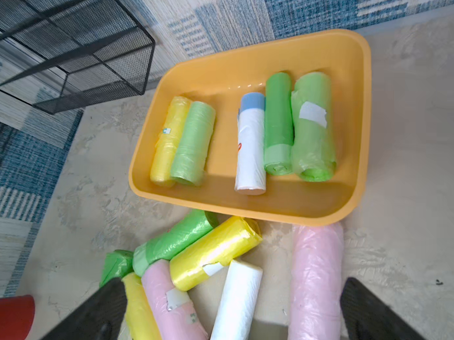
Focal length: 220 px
Toward which side of the frame must the green roll at x=314, y=163 be moved to get to the pink roll at x=182, y=332? Say left or right. Answer: left
which way vertically in the image should the gripper go to back away from the pink roll at x=182, y=332, down or up? Answer: up
Assuming the green roll at x=314, y=163 stays put, should the pink roll at x=182, y=332 be carried down or up in the picture to reach it? Answer: up
